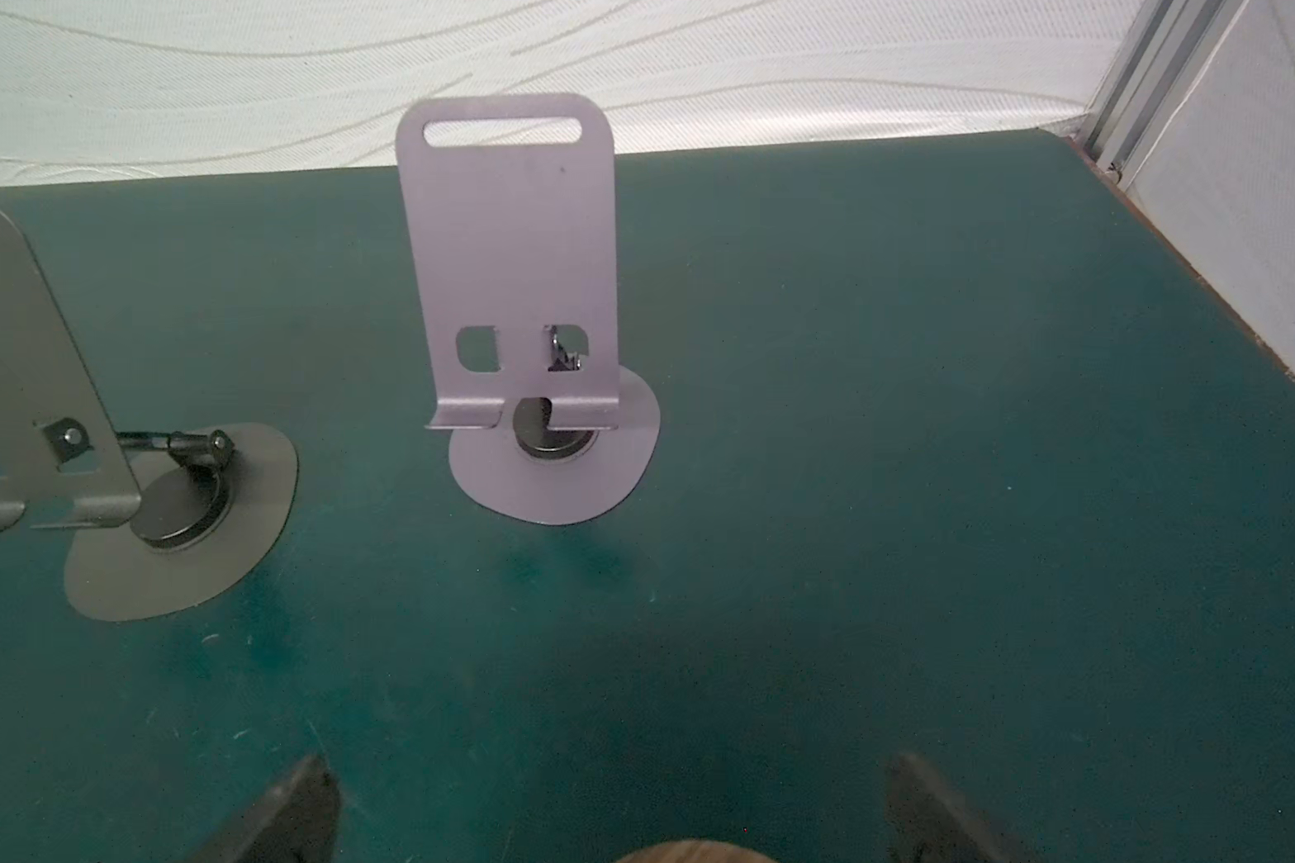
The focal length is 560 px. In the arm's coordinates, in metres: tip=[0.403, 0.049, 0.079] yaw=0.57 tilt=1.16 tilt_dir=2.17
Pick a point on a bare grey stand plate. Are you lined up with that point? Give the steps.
Bare grey stand plate: pixel (127, 580)
Going straight down, the gripper lands at: (617, 846)
Gap right in the image ~ -0.175 m
Gap up in the image ~ 0.079 m
Image right, in the arm's axes = (cos(yaw), sin(yaw)) = (cos(0.57), sin(0.57)) = (0.842, 0.540)
Image up, in the arm's axes = (-sin(yaw), cos(yaw)) = (-0.540, 0.842)
Move = gap right * image right + gap up * image up = -0.175 * (0.842, 0.540) + 0.079 * (-0.540, 0.842) = (-0.190, -0.028) m
New position = tip + move = (0.403, 0.049) + (-0.190, -0.028) = (0.213, 0.021) m
Length of the move = sqrt((-0.190)**2 + (-0.028)**2) = 0.192 m
Lined up (within 0.02 m)? 0.192 >= 0.02, so no
